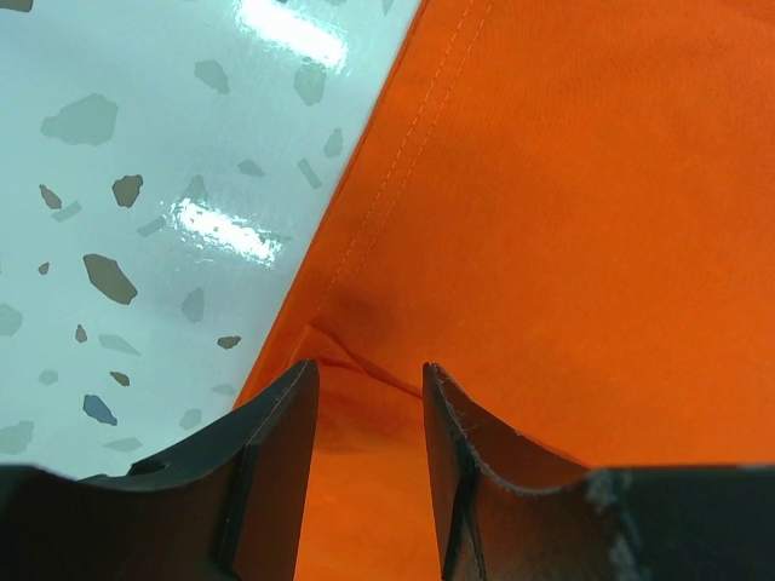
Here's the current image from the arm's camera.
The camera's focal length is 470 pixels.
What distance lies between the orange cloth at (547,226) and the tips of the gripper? 83 millimetres
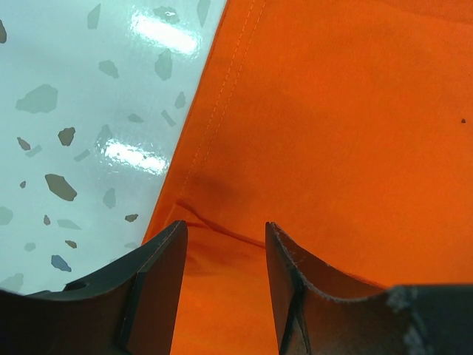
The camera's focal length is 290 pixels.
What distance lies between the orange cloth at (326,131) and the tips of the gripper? 90 millimetres
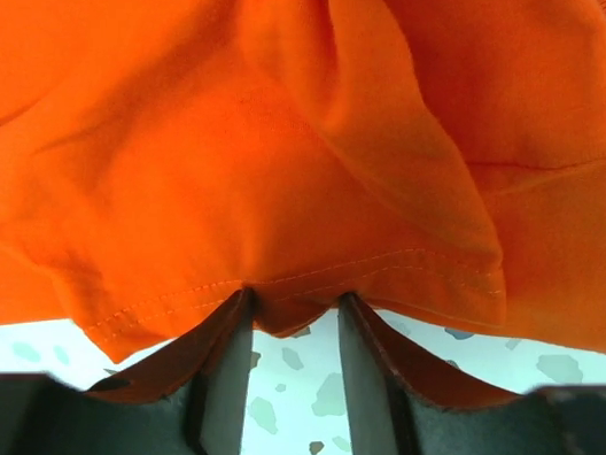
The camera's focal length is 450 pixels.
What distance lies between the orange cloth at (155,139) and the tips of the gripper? 67 millimetres
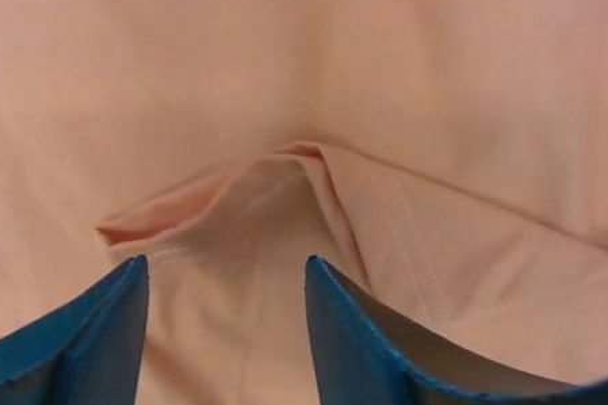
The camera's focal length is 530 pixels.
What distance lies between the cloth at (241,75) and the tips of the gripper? 60 millimetres
